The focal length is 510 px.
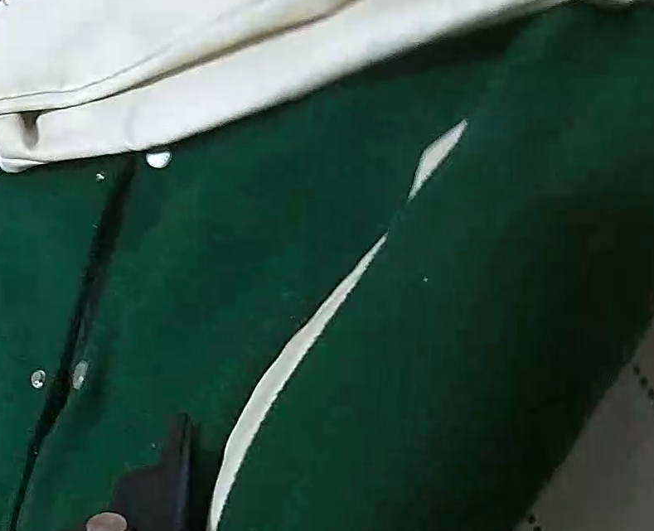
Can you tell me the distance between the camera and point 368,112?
202 millimetres

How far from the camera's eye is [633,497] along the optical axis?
0.132 metres

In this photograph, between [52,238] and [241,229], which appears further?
[52,238]

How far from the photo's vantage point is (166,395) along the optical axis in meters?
0.191

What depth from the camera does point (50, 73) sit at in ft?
0.890

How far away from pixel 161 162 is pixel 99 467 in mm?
147

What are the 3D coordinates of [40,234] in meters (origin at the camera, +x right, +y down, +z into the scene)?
(-0.163, -0.020, 0.258)

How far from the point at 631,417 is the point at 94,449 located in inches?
8.27

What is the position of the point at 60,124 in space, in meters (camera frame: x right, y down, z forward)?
(-0.157, -0.088, 0.269)

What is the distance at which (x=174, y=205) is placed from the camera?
0.734 feet

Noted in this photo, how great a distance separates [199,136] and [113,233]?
64 mm

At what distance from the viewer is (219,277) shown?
0.202 meters

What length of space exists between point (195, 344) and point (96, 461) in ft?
0.225

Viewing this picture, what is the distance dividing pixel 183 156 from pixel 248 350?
0.341 ft

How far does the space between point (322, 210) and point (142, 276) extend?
87mm

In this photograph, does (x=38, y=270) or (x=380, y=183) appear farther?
(x=38, y=270)

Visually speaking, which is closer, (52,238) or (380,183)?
(380,183)

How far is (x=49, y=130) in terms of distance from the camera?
272mm

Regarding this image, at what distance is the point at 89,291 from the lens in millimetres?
228

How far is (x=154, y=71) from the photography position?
245mm

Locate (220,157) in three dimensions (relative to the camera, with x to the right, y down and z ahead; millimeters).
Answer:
(-47, -49, 223)
